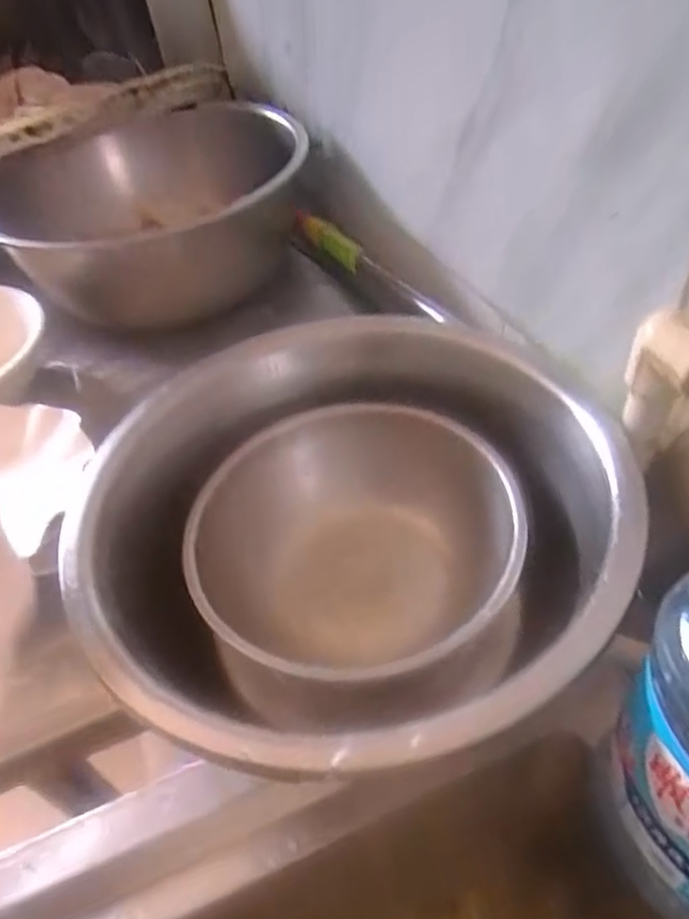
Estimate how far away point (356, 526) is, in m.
0.443
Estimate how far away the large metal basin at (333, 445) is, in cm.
44.1
